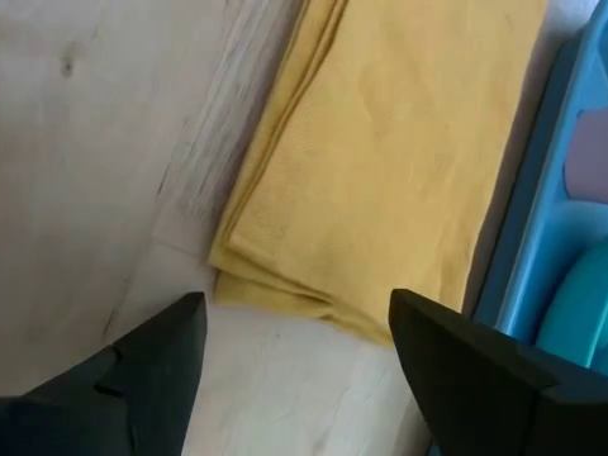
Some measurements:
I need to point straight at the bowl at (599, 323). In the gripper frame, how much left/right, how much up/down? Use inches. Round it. The alignment correction needed for the bowl at (599, 323) in the end effector's frame is 6 inches to the right and 2 inches down.
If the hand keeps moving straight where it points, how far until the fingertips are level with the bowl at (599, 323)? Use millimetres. 78 millimetres ahead.
